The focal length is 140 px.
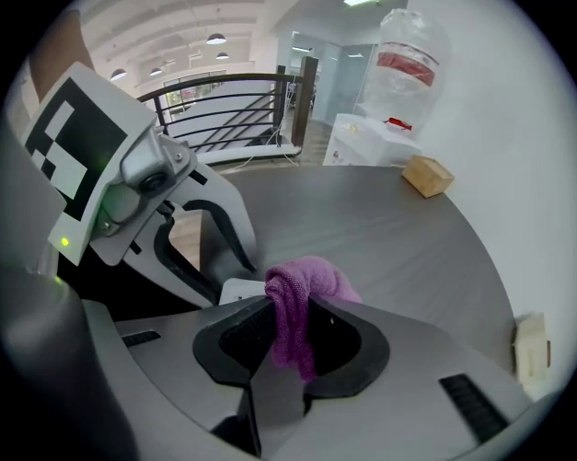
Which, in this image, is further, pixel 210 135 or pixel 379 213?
pixel 210 135

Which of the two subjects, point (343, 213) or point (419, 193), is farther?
point (419, 193)

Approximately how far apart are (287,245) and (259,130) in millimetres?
2302

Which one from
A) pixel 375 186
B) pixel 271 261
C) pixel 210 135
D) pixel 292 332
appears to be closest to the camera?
pixel 292 332

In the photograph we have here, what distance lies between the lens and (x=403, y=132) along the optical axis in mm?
355

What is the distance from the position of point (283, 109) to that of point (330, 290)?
203.0cm

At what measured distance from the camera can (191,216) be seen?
1147 mm

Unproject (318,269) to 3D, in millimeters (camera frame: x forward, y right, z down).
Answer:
(118, 26, 34)

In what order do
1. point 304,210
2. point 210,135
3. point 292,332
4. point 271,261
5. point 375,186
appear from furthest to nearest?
1. point 210,135
2. point 375,186
3. point 304,210
4. point 271,261
5. point 292,332

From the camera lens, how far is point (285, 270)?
0.107m

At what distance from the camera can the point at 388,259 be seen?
0.617ft

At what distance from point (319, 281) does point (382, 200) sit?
0.266 metres

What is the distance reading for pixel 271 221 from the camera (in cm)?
21.0

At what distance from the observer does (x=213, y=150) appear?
171.7cm

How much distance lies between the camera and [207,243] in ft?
0.580

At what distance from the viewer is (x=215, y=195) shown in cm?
10.3

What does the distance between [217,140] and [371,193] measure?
2298mm

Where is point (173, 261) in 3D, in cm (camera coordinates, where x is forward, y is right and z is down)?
(9.8, -9.8, 2.7)

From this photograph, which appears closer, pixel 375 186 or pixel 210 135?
pixel 375 186

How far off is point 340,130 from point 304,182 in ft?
1.393

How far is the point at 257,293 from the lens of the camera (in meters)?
0.144

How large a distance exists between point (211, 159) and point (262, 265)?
195.8cm

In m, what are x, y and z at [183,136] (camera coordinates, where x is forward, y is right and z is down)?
(1.469, -1.501, -1.321)
